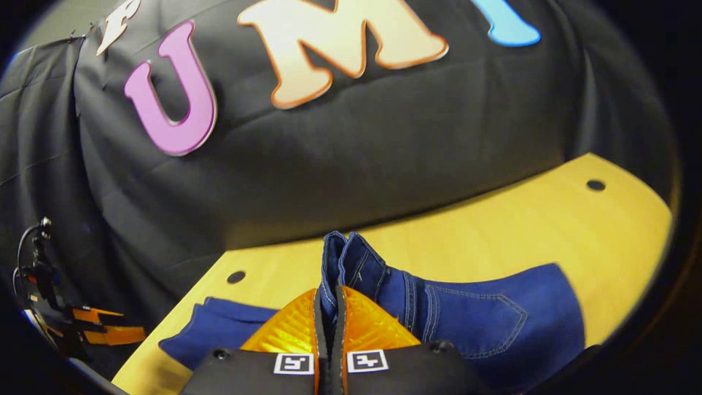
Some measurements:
<question>From where this photo was taken, how far away is the spot at pixel (310, 122)?</question>
<answer>47.8 centimetres</answer>
<question>From where this photo was taken, how far away is the spot at pixel (291, 194)?</question>
<answer>56.8 centimetres</answer>
<question>From where this photo was taken, how far away is the spot at pixel (220, 138)?</question>
<answer>49.2 centimetres</answer>
<question>From where this photo was taken, how far away is the spot at pixel (399, 47)?</question>
<answer>38.9 centimetres</answer>
